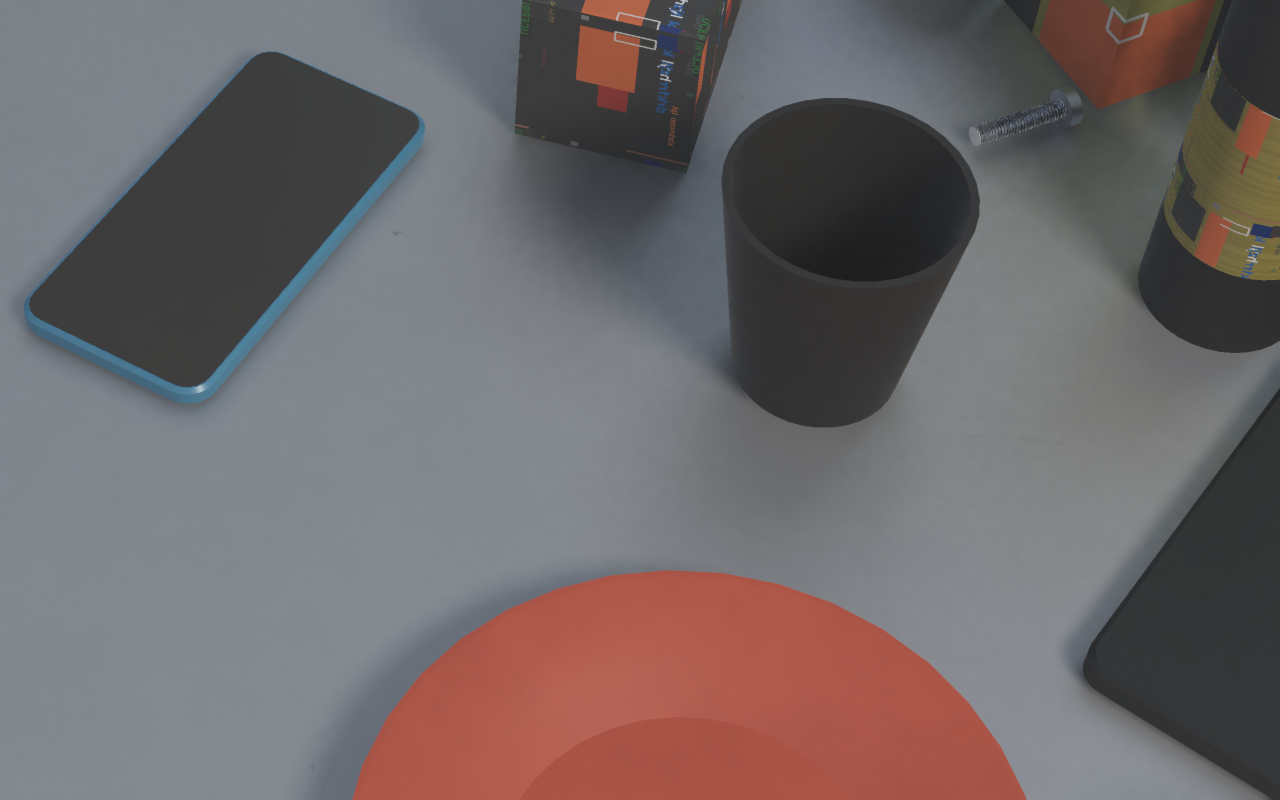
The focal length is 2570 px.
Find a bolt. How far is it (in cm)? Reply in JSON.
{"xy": [1033, 117], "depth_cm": 98.0}
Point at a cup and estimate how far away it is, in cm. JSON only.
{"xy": [841, 224], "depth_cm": 90.0}
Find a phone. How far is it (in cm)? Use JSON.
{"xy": [225, 227], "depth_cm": 91.6}
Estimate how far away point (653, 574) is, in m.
0.822
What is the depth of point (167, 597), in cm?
82.6
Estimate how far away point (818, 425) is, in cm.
88.9
